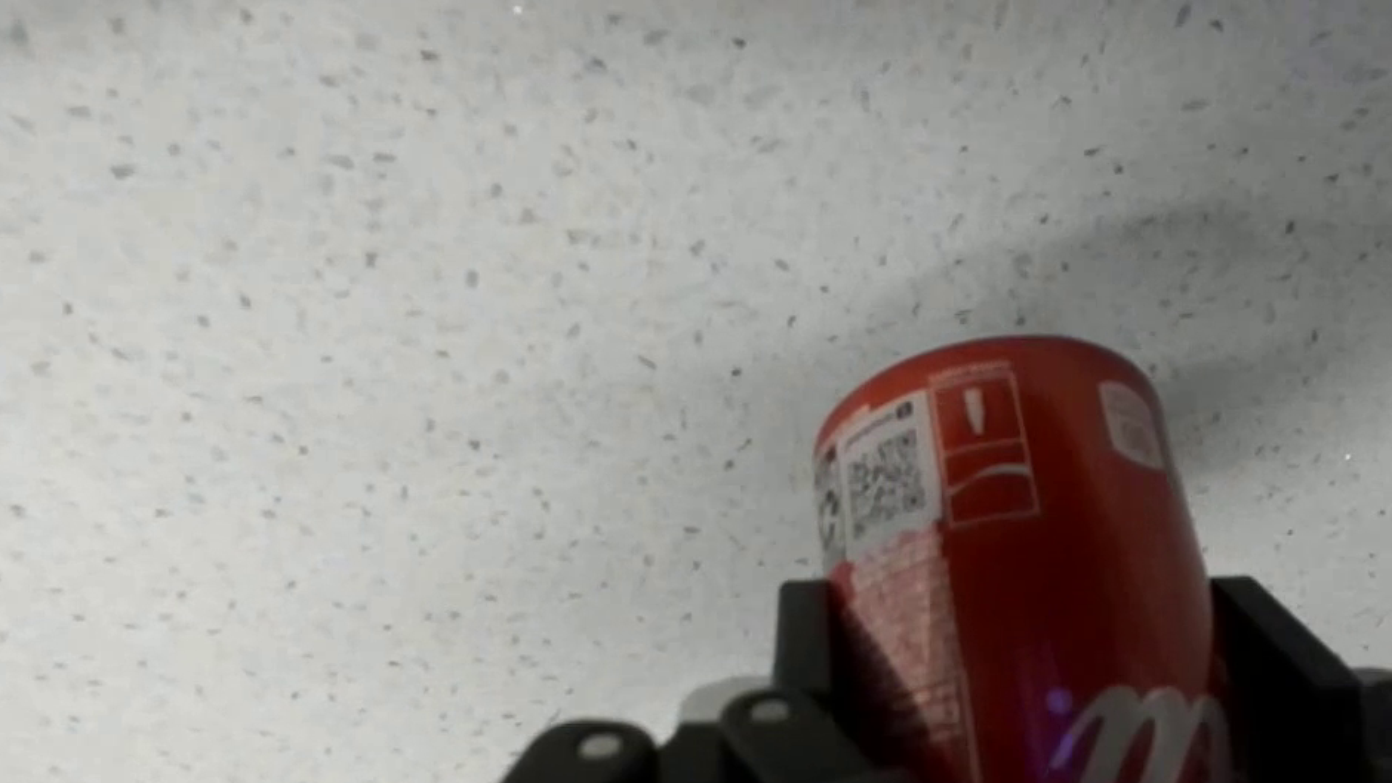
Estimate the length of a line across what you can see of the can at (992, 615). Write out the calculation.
Physical span: about 5.1 cm
Endpoints: (842, 632), (1211, 592)
Span in the image = sqrt((1211 - 842)^2 + (632 - 592)^2) = 371 px
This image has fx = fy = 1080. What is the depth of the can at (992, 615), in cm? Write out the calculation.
Depth = focal length * physical span / span in the image = 1080 * 5.1 / 371 = 14.8 cm
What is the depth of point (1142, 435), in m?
0.15
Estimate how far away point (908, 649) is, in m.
0.14
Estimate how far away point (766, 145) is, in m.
0.18
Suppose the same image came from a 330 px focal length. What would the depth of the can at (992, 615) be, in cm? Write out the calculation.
Depth = focal length * physical span / span in the image = 330 * 5.1 / 371 = 4.5 cm
